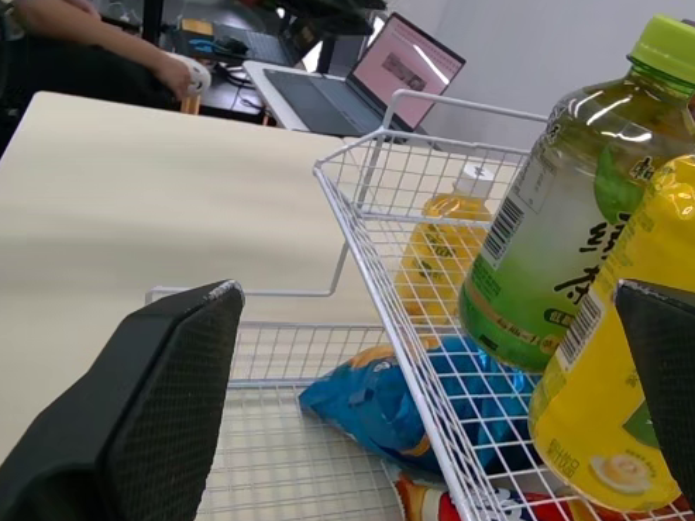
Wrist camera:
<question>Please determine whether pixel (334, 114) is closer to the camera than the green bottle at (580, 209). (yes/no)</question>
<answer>no</answer>
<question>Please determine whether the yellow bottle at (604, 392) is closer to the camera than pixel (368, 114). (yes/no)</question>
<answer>yes</answer>
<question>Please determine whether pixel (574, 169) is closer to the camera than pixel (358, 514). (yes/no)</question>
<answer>yes</answer>
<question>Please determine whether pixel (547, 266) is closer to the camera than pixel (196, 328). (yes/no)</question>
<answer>no</answer>
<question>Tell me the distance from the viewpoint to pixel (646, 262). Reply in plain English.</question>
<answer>The z-distance from the camera to pixel (646, 262) is 166 millimeters.</answer>
